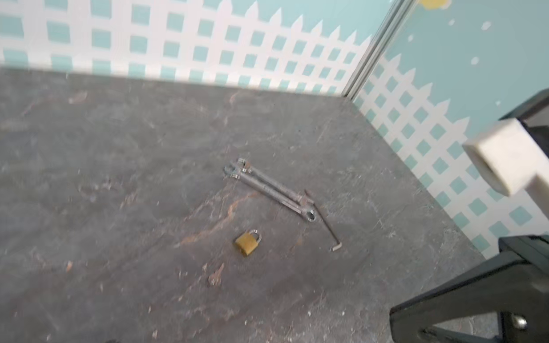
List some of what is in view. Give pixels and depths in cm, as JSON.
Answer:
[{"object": "hex key", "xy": [328, 225], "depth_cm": 49.5}, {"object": "brass padlock", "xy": [247, 243], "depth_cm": 39.9}]

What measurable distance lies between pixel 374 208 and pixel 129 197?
17.13 inches

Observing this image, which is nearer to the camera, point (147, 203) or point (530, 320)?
point (530, 320)

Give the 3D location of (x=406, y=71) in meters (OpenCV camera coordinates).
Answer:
(0.343, -0.241, 0.797)

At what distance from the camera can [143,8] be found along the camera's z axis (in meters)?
0.53

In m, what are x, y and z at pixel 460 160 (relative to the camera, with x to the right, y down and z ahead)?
(0.432, -0.022, 0.701)

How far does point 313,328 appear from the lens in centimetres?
36.5

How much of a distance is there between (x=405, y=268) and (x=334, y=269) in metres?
0.15

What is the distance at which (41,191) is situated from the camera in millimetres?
345

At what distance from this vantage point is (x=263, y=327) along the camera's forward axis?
0.34 metres

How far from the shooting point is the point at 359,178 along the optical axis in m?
0.63

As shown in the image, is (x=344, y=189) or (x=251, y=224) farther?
(x=344, y=189)

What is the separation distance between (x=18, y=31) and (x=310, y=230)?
1.760 ft

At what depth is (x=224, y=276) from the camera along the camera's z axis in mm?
364

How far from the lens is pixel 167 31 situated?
57.2cm

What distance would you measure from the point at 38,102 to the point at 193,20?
0.975ft

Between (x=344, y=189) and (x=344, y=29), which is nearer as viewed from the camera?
(x=344, y=189)

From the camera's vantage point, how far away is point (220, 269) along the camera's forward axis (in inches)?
14.45
